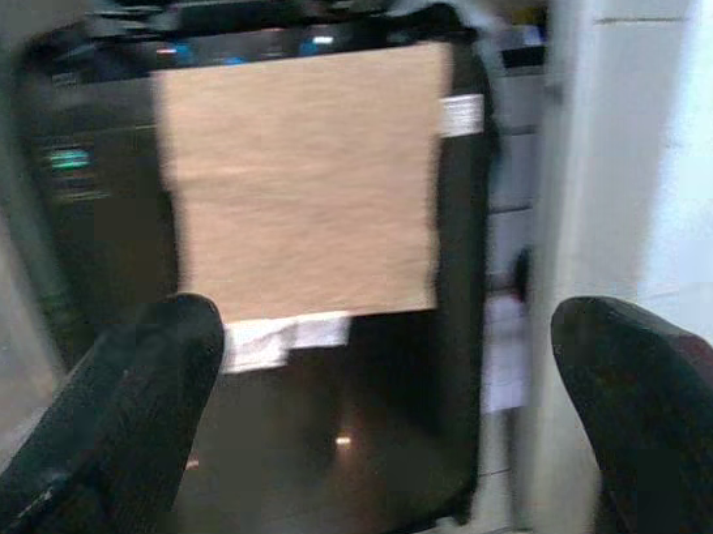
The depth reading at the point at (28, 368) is 48 cm.
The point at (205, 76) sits 48 cm from the camera.
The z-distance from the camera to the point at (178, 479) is 8 cm.
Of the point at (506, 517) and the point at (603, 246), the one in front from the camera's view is the point at (603, 246).
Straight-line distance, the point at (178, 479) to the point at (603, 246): 60 cm.
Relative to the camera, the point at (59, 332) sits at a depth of 54 cm.
